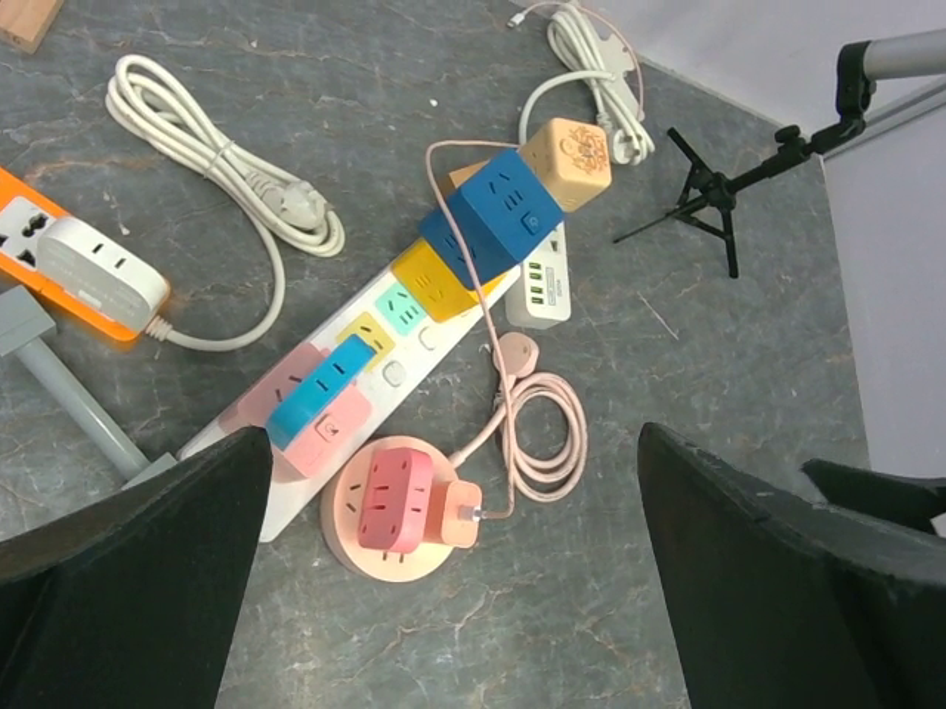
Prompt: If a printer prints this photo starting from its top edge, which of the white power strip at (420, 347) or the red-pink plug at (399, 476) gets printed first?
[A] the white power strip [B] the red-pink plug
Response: [A] the white power strip

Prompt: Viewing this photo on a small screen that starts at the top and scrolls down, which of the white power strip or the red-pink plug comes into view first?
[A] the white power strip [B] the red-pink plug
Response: [A] the white power strip

